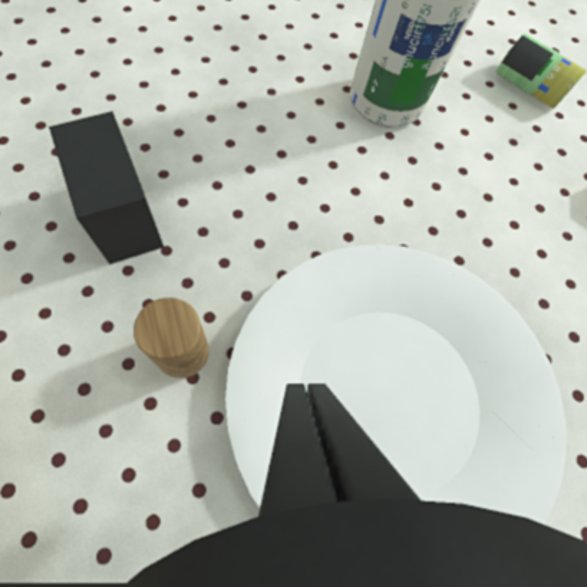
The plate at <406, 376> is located 10.1 cm from the end effector's fingertips.
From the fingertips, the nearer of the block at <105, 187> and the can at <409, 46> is the block.
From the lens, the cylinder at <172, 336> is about 16.1 cm away.
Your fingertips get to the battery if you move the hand 17.2 cm to the right, 13.9 cm up and 19.6 cm forward.
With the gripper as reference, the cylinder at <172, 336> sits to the left.
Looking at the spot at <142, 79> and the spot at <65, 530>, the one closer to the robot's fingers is the spot at <65, 530>.
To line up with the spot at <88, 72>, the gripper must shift left.
